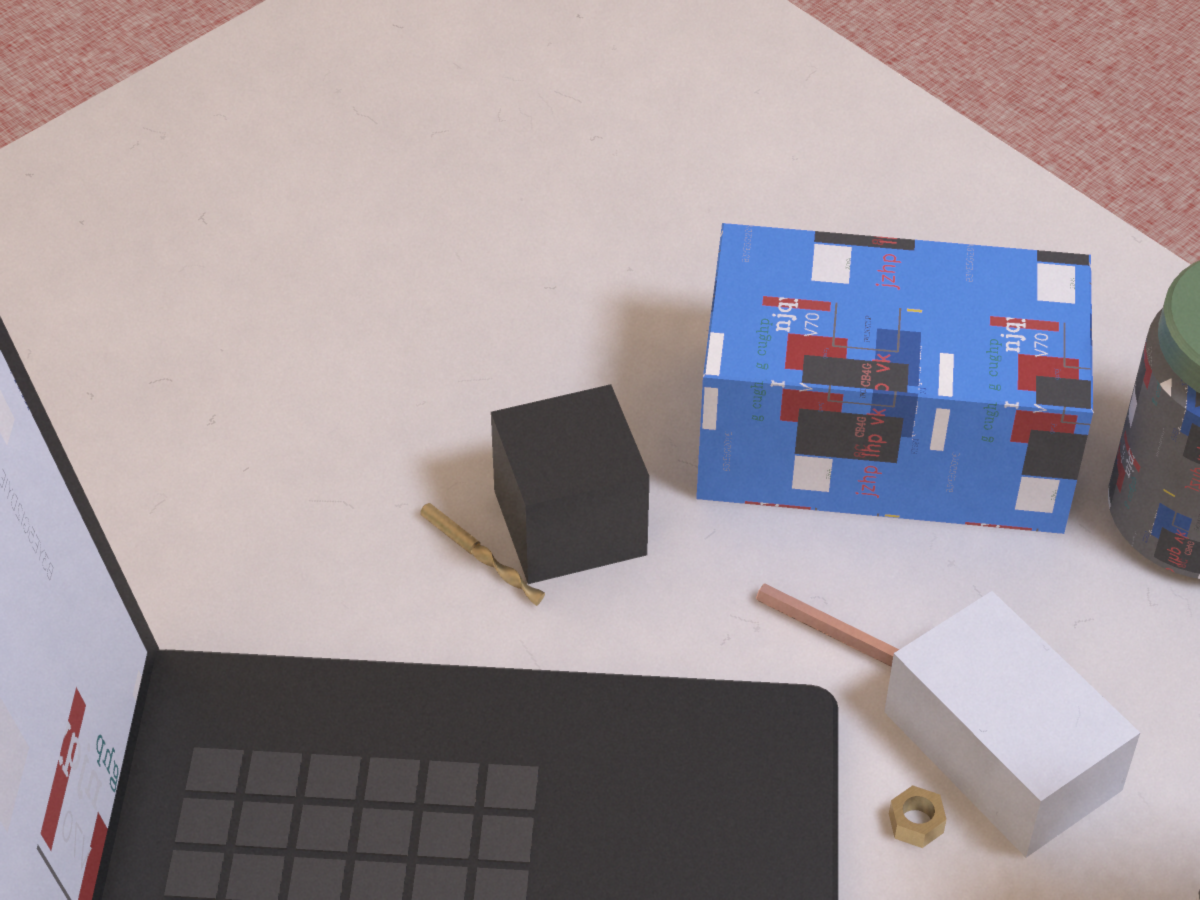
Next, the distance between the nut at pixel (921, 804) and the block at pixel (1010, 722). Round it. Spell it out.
Four centimetres.
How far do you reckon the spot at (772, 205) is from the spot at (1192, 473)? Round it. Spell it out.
Twenty-three centimetres.
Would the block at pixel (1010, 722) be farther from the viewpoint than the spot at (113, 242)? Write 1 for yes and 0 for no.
0
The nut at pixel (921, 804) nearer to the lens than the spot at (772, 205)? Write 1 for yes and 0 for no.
1
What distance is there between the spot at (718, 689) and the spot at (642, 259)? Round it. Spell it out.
Twenty-one centimetres.
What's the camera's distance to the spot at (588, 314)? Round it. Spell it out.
Ninety-three centimetres.
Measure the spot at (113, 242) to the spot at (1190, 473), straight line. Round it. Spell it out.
Forty-two centimetres.
